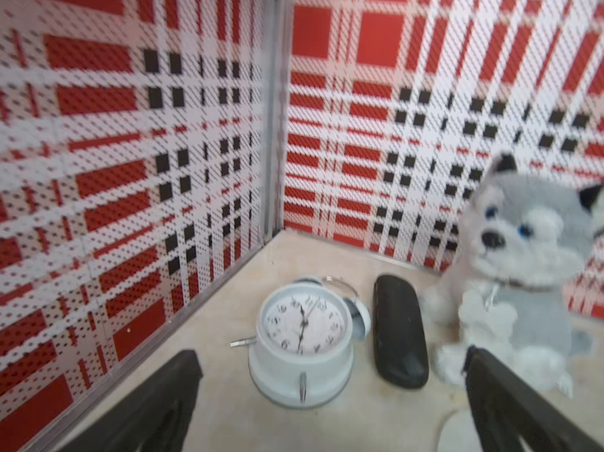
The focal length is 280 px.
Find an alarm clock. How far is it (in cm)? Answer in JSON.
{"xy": [311, 323], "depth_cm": 30.4}
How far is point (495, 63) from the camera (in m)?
0.397
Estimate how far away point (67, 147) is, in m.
0.231
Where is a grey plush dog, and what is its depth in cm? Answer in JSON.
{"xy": [530, 225], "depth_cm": 25.6}
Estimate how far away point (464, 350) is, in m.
0.298
